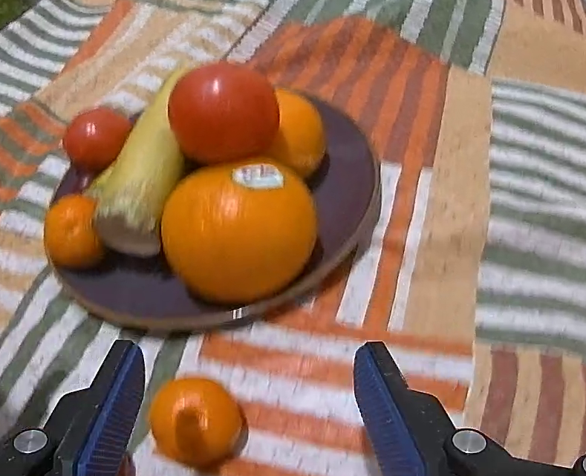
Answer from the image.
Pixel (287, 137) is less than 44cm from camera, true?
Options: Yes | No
Yes
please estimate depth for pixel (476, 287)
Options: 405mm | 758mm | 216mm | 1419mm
216mm
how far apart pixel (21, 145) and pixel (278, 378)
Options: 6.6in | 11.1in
11.1in
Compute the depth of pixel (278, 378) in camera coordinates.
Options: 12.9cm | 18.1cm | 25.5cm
18.1cm
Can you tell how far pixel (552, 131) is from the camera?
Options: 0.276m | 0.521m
0.276m
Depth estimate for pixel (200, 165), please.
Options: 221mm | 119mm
221mm
